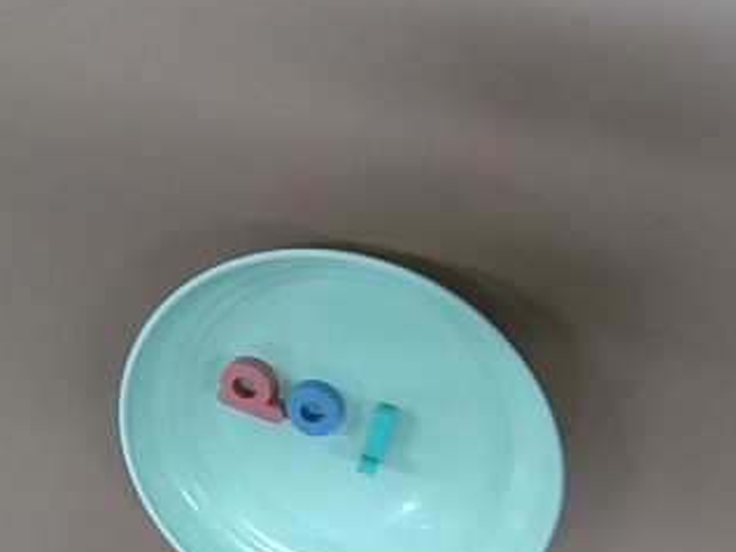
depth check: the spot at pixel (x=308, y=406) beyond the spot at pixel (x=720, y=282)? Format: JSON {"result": true}
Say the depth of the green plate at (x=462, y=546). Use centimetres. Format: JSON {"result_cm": 41.5}
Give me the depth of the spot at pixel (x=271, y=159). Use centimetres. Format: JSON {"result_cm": 37.5}
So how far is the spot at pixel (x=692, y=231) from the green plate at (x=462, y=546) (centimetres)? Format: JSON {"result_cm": 18.0}
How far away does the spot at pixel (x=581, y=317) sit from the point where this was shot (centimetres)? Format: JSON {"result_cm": 36.7}
